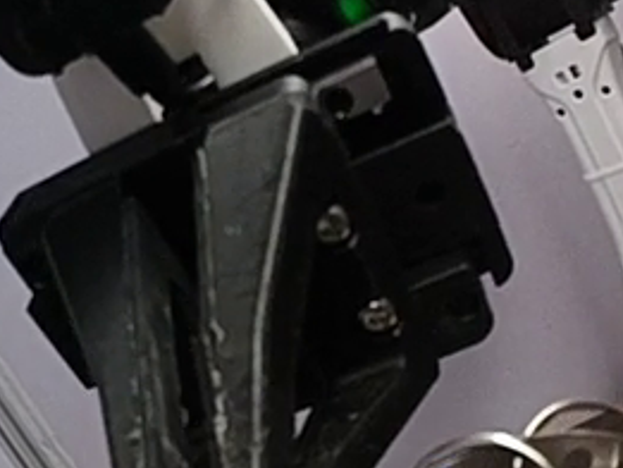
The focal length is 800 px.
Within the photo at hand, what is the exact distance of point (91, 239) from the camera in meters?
0.14

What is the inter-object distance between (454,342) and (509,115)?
1.906 ft

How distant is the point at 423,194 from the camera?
161mm

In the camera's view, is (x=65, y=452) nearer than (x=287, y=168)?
No

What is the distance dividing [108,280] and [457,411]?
0.71m

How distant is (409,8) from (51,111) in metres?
0.65

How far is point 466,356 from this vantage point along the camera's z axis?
0.78 meters

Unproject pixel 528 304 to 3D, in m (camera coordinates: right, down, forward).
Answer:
(0.209, 0.067, 0.752)

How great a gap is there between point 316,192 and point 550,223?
2.088ft

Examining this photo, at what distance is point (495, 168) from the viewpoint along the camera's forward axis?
2.383ft

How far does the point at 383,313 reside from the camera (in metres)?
0.15

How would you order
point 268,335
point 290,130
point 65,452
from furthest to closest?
point 65,452, point 290,130, point 268,335

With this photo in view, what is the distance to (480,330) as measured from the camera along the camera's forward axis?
6.53 inches

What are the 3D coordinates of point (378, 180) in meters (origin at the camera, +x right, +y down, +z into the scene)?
(0.013, -0.010, 0.156)

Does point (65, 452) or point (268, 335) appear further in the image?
point (65, 452)

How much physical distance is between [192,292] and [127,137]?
39 mm

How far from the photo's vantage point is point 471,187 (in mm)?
158

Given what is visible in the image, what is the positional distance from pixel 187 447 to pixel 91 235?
0.154 ft

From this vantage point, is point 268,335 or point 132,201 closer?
point 268,335

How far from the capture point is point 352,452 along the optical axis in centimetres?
13.0

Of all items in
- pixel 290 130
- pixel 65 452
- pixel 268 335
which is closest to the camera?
pixel 268 335

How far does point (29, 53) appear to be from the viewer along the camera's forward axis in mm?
131

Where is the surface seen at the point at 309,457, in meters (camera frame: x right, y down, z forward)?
(0.000, 0.037, 0.129)
